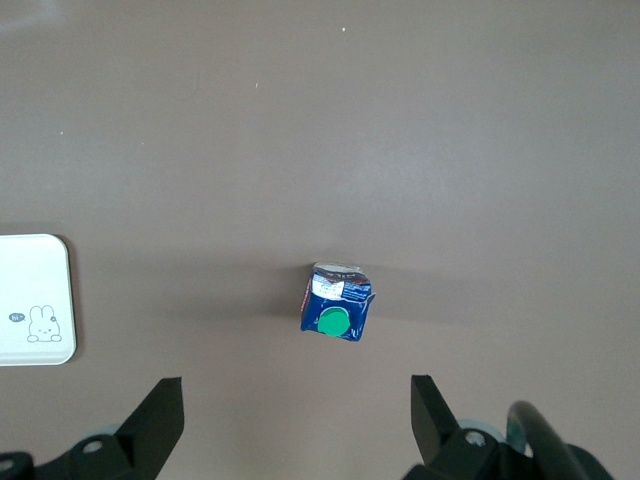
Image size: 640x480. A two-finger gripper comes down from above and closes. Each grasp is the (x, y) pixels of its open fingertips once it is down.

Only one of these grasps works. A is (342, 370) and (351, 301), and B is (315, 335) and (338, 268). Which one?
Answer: B

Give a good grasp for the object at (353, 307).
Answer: [[300, 296], [375, 313]]

